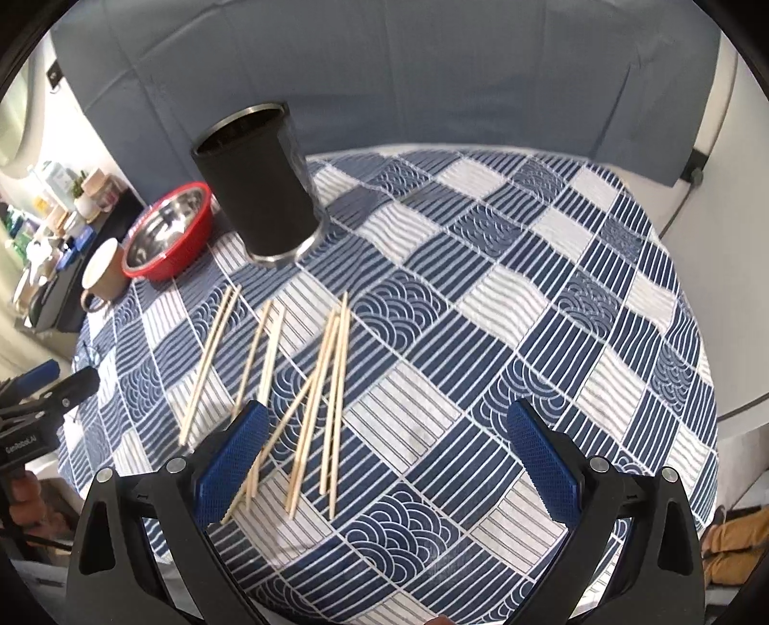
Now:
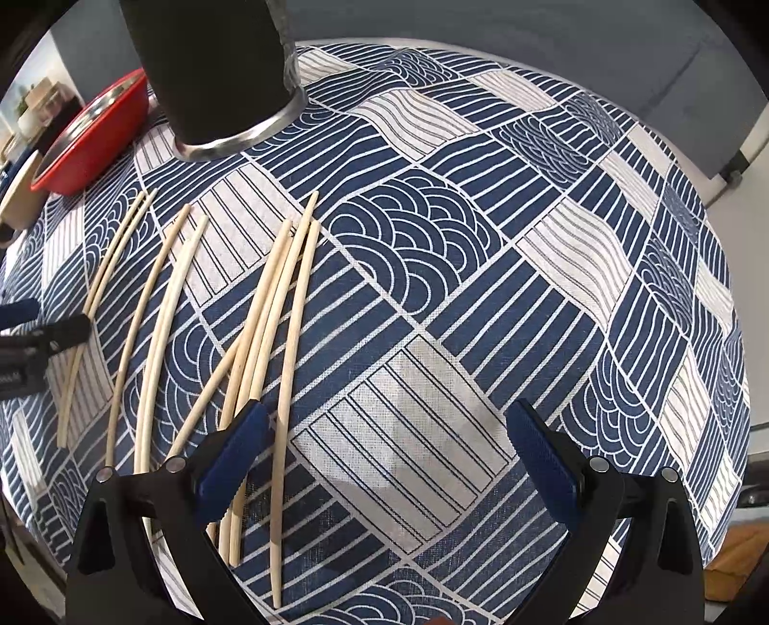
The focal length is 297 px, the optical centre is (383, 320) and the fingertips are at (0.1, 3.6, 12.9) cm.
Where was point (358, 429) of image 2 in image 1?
[374, 408]
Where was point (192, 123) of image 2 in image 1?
[260, 242]
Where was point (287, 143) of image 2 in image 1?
[323, 257]
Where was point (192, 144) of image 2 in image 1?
[261, 255]
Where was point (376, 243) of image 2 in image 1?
[378, 317]
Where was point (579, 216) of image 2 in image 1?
[504, 277]
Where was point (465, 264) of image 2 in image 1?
[424, 323]
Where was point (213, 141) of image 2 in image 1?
[276, 255]
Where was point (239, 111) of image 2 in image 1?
[289, 236]
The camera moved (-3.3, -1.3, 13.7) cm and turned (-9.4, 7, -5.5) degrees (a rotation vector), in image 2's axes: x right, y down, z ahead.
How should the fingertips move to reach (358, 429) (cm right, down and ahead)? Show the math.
Match in image 1: (374, 408)
Lens distortion: small
Corrected for the turn = (374, 408) rotated by (9.4, -7, 5.5) degrees = (332, 355)
Disparity in y = 355 − 429 = -74 px
Pixels from centre = 355 − 320 = 35 px
Depth = (focal length × move down − pixels from centre × move ahead) / disparity = (297 × (-1.3) − 35 × 13.7) / (-74) = (-386.1 − 479.5) / (-74) = -865.6 / (-74) = 11.7 cm
Right of the camera ≈ -1.1 cm
Down from the camera ≈ 4.5 cm
From the fingertips = (right, down, depth) − fingertips = (-1.1, 4.5, 11.7) − (0.1, 3.6, 12.9) = (-1.2, 0.9, -1.2) cm
Would closing now pinch that exact spot? yes
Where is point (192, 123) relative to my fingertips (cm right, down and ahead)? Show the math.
Match in image 1: (260, 242)
Lens distortion: too large to triangulate
Depth ≈ 13.5 cm
Right of the camera ≈ -12.9 cm
Down from the camera ≈ -13.3 cm
From the fingertips = (right, down, depth) − fingertips = (-12.9, -13.3, 13.5) − (0.1, 3.6, 12.9) = (-13.0, -16.9, 0.6) cm
Would closing now pinch that exact spot? no
